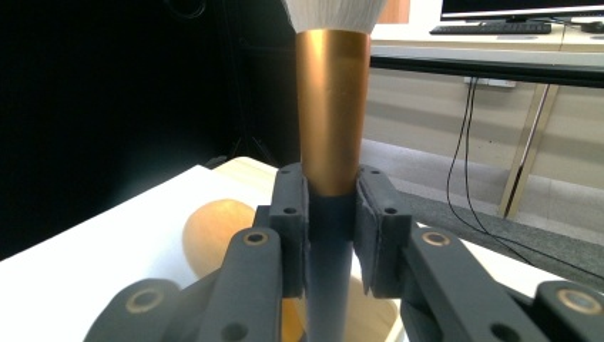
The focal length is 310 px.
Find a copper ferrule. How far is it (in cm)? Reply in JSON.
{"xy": [332, 50], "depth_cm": 7.9}
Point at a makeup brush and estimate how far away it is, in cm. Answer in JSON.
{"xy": [332, 23], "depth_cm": 7.7}
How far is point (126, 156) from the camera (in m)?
1.100
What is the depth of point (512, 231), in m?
1.328
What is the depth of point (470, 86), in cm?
119.4
